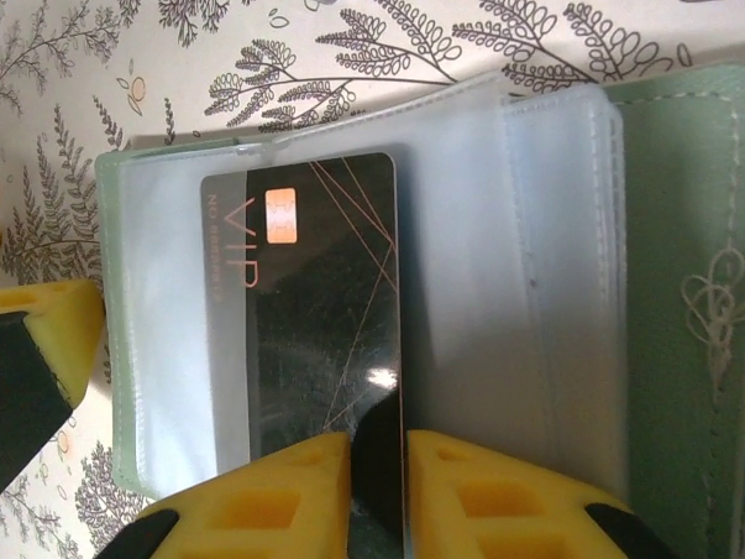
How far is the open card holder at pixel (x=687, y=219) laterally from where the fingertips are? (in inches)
1.8 right
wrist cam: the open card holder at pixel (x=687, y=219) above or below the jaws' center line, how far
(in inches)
1.9 up
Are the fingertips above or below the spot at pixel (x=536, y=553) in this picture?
above
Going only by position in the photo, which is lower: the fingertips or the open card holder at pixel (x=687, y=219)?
the fingertips
